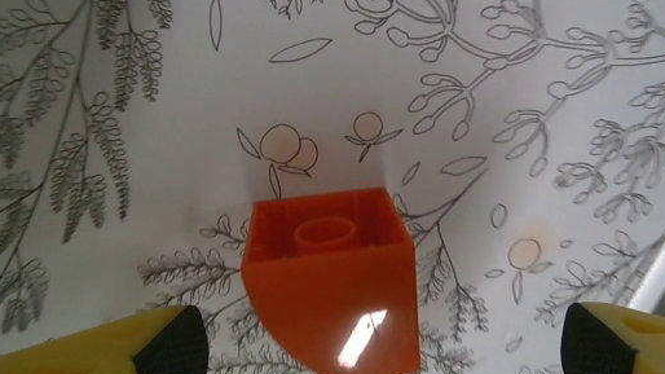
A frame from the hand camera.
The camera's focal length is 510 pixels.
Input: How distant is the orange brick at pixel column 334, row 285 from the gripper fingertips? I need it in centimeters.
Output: 1.3 cm
